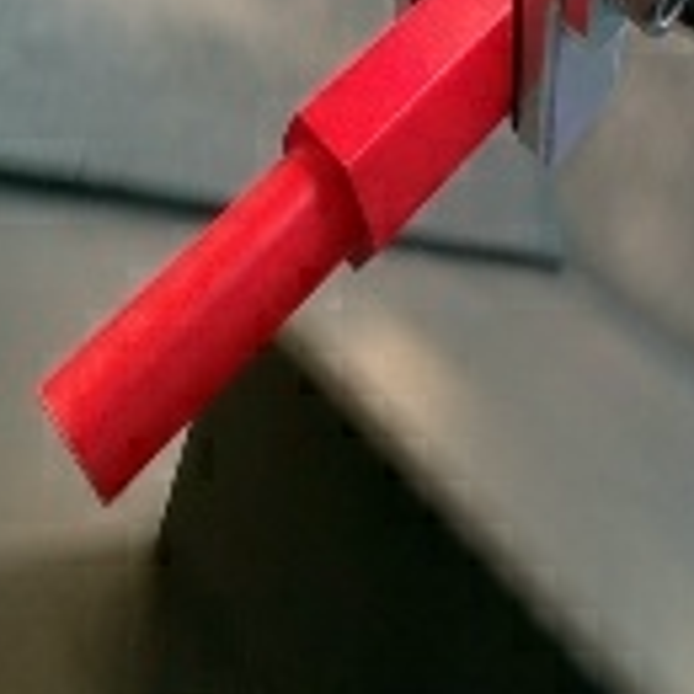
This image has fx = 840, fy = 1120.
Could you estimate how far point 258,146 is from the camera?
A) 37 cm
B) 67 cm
A)
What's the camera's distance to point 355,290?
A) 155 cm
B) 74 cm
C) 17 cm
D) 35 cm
D)
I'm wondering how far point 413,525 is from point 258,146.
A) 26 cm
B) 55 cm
A)
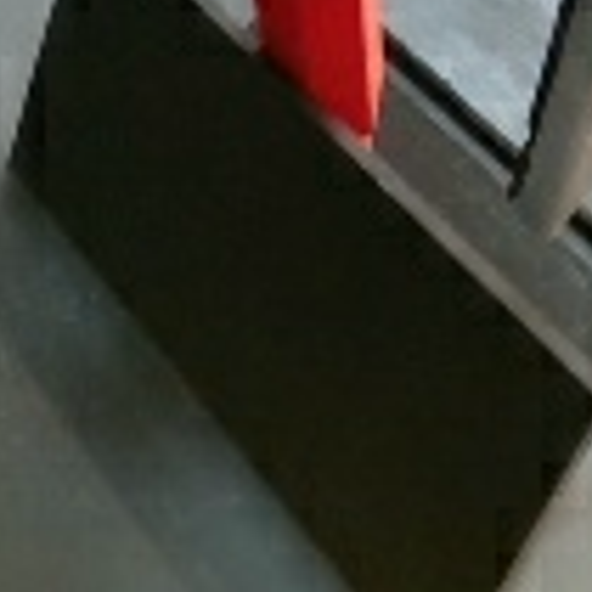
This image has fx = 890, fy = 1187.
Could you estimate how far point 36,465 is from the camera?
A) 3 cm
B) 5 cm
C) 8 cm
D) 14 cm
D)
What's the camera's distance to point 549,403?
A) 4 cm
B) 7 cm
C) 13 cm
C)
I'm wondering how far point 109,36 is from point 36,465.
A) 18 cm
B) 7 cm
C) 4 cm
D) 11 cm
B)
